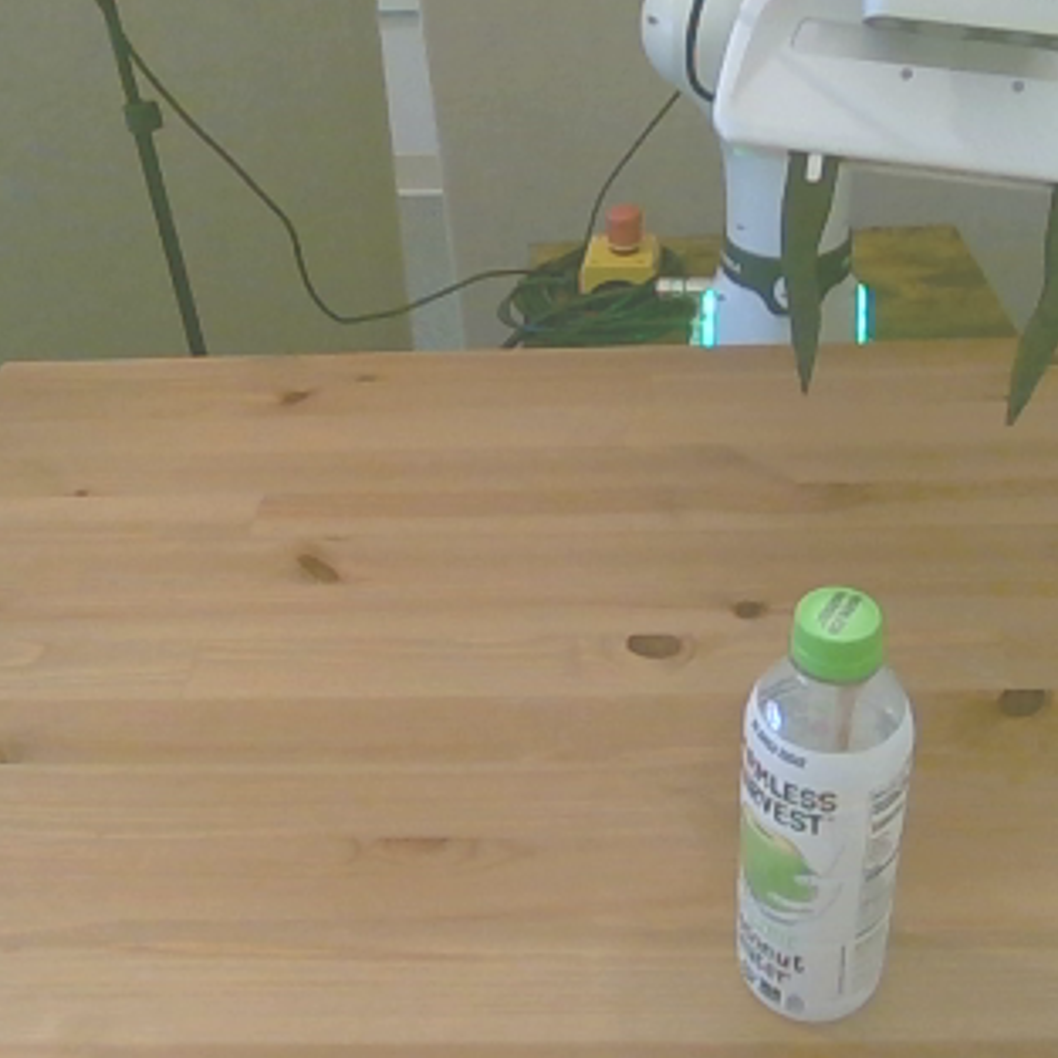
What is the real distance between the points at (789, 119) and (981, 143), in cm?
7.9
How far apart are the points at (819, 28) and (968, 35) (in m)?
0.06
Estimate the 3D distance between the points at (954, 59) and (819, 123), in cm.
6.1
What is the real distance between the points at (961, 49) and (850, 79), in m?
0.05
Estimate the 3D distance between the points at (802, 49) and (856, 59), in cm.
2.3
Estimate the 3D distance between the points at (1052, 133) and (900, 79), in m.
0.07
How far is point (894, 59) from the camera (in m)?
0.55
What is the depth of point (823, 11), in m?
0.56
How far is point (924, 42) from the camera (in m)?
0.55
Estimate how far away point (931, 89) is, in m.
0.55
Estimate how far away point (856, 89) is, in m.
0.55
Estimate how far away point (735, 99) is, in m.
0.56
